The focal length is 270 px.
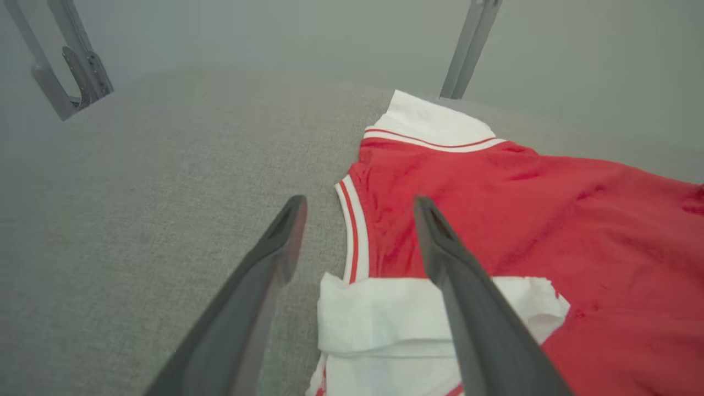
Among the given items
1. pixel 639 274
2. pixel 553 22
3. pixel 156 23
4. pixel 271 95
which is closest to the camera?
pixel 639 274

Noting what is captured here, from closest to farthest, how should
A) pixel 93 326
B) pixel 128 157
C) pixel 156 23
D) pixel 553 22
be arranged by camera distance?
pixel 93 326, pixel 128 157, pixel 553 22, pixel 156 23

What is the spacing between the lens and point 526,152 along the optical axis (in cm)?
26.6

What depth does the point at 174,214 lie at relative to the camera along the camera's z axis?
195mm

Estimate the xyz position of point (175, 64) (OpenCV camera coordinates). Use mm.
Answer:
(-488, -336, 723)

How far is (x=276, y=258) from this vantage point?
76 mm

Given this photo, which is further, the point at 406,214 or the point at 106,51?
the point at 106,51

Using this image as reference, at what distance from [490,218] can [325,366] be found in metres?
0.159

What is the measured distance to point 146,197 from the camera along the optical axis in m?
0.204

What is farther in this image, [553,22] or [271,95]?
[553,22]

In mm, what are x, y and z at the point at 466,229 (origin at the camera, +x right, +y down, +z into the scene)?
(86, 32, 202)

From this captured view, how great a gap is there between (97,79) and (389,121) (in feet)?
3.140

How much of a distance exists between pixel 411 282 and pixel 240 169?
0.170m

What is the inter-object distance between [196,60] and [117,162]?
613 millimetres

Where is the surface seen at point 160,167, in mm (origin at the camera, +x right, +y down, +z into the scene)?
(-168, -16, 230)

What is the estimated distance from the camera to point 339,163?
9.90 inches

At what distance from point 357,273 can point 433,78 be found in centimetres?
65.5

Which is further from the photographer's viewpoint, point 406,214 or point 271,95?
point 271,95

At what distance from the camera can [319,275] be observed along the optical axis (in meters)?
0.174

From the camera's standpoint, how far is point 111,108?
0.299 meters

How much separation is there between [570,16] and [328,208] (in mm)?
741

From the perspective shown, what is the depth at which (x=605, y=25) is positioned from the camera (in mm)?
579

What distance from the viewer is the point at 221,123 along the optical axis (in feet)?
0.936
